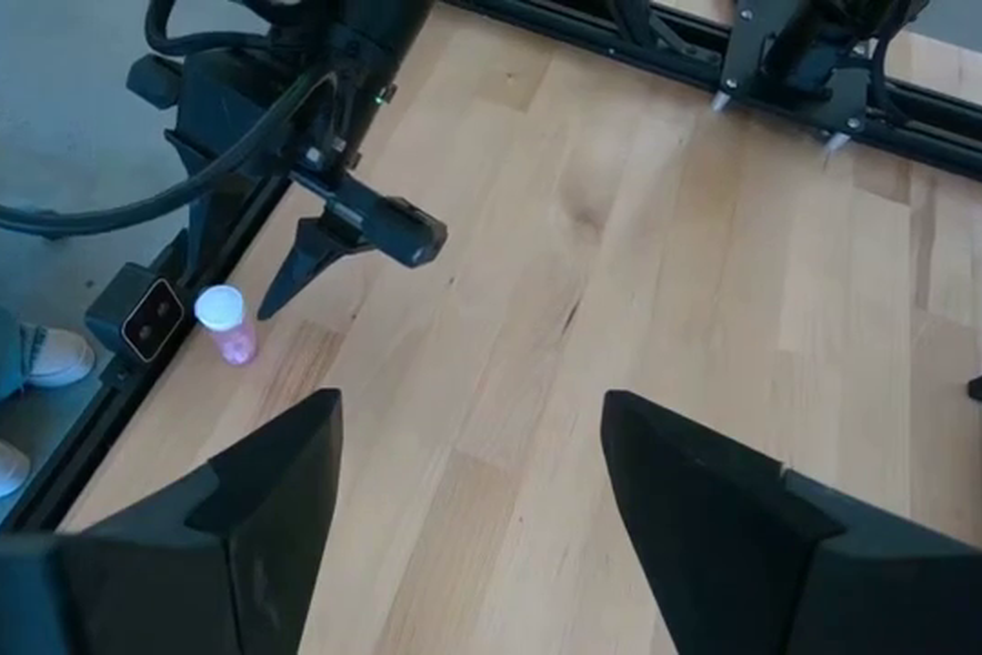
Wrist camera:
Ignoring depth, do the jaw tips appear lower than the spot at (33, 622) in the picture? No
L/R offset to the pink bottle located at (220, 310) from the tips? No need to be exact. 0.12 metres left
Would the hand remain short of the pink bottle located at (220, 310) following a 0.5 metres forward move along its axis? No
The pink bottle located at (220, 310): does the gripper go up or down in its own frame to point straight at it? Down
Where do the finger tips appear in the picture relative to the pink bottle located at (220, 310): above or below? Below
